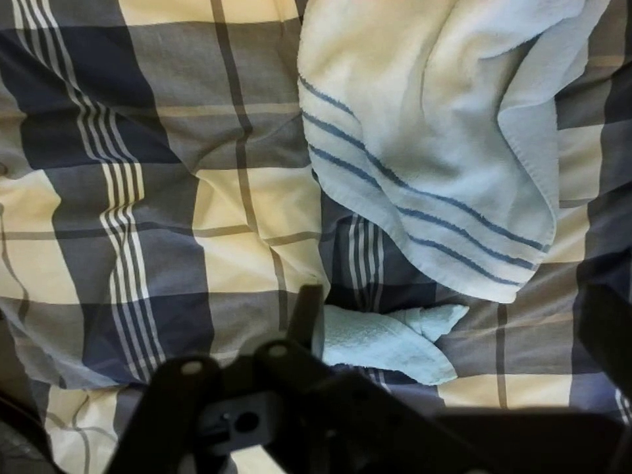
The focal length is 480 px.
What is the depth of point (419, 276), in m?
0.503
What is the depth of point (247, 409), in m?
0.112
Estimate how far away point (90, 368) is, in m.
0.560
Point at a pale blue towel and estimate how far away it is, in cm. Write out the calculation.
Position in the image: (433, 74)
Edges: (299, 94), (557, 152)
Span in pixels = sqrt((557 - 299)**2 + (152 - 94)**2) = 264 px
Physical span ~ 23.6 cm
Depth = focal length * physical span / span in pixels = 480 * 23.6 / 264 = 42.9 cm
